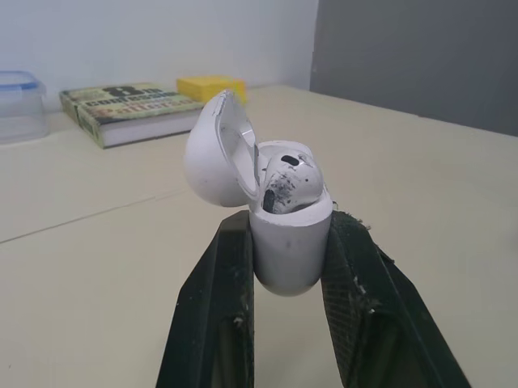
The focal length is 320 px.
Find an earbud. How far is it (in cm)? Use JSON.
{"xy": [294, 179], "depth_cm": 7.4}
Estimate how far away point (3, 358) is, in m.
0.149
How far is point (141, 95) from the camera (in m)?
0.525
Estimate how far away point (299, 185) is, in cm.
7.4
